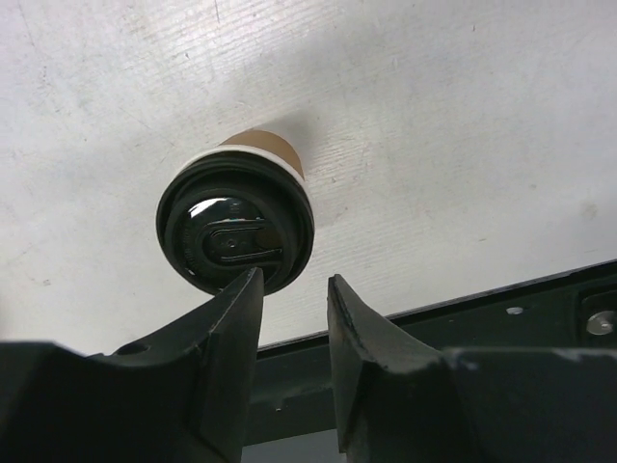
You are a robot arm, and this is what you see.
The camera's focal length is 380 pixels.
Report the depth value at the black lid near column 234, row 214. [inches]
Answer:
7.7
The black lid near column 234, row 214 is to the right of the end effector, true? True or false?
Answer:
false
